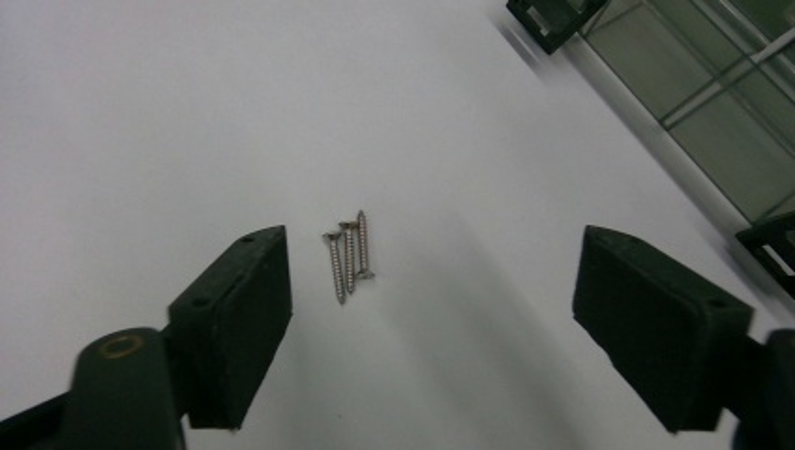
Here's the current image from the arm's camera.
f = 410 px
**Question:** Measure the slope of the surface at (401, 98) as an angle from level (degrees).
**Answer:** 0

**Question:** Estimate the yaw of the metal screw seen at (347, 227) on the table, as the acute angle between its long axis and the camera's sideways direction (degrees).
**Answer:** 90

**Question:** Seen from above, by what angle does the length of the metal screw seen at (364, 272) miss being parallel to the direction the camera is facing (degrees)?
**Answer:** 3

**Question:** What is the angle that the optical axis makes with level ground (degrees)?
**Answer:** 76

